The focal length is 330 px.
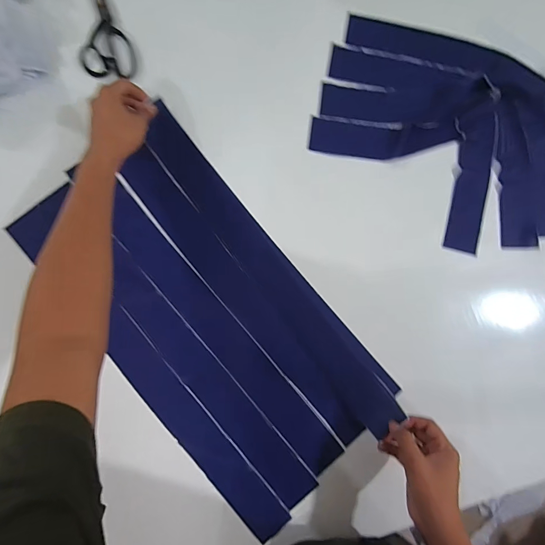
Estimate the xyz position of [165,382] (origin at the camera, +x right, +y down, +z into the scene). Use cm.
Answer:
(-15.8, 16.3, 49.2)

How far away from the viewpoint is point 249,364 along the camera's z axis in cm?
50.1

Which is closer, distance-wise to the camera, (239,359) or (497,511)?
(239,359)

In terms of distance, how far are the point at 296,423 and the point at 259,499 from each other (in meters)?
0.123

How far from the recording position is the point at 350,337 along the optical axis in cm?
51.2

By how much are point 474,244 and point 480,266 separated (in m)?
0.037

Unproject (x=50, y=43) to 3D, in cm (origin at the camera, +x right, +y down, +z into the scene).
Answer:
(-34.4, -35.6, 51.7)

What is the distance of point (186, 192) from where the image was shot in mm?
517

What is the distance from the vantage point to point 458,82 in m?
0.540

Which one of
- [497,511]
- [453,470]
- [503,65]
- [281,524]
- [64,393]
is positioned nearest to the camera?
[64,393]

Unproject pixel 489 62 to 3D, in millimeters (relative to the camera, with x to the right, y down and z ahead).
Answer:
(352, -341, 541)

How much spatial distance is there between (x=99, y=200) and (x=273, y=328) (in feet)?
0.971

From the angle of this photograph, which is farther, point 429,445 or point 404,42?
point 404,42

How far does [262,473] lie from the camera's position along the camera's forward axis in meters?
0.498

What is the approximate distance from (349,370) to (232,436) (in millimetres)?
200

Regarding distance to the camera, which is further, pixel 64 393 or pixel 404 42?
pixel 404 42

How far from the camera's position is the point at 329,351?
0.515 m

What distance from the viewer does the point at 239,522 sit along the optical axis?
48.8cm

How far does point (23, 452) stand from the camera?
0.710ft

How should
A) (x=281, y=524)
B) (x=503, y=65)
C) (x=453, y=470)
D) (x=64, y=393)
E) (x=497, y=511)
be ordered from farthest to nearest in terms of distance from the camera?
(x=497, y=511), (x=503, y=65), (x=281, y=524), (x=453, y=470), (x=64, y=393)

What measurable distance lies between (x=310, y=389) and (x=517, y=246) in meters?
0.407

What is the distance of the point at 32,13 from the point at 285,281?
0.559m

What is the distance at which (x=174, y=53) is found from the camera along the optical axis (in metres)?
0.575
